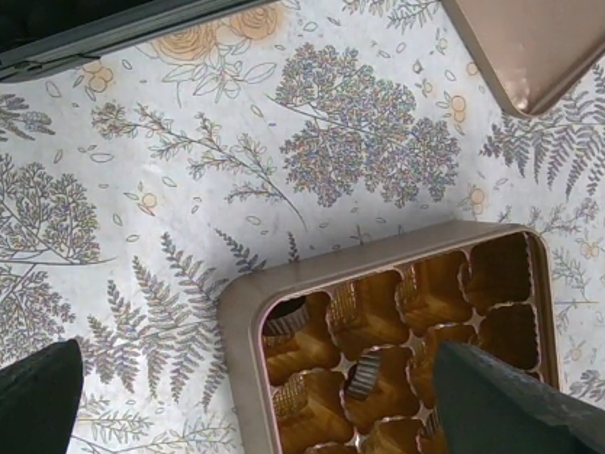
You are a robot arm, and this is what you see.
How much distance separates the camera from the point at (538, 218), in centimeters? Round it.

About 44 cm.

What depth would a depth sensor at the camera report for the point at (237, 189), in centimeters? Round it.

About 34 cm.

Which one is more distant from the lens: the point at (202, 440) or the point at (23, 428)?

The point at (202, 440).

